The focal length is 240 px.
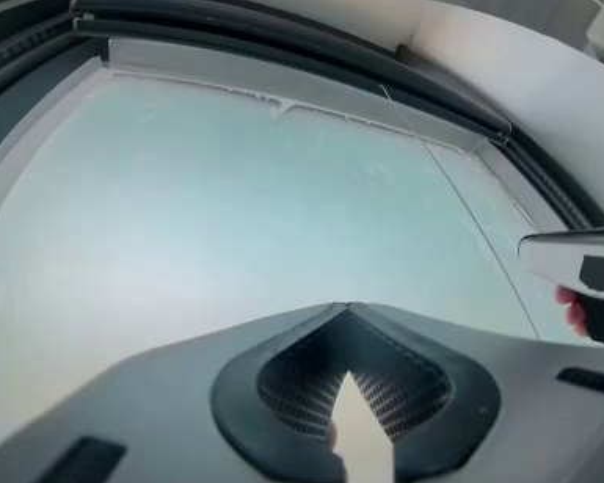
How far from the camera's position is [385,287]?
0.594 feet

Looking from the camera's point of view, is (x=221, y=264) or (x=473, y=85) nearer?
(x=221, y=264)

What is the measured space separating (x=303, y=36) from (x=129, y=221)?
28.4 centimetres

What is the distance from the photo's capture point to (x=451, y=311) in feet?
0.594

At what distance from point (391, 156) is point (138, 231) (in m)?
0.314

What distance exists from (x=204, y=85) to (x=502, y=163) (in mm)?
596

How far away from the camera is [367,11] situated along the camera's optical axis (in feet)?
2.137

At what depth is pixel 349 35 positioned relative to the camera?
28.80 inches

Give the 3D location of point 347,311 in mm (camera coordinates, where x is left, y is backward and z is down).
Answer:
(-20, -105, 32)

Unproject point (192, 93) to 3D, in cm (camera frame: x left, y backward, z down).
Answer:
(15.1, -26.4, -18.4)

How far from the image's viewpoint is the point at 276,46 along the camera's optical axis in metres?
0.234

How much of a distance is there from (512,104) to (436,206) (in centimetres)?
49.1

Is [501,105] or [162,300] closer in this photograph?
[162,300]

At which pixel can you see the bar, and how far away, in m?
(297, 55), 0.238 m

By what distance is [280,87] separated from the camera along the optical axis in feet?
0.984

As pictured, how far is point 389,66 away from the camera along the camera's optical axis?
0.890 ft

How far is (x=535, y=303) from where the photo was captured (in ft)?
0.692

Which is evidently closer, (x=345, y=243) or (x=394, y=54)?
(x=345, y=243)
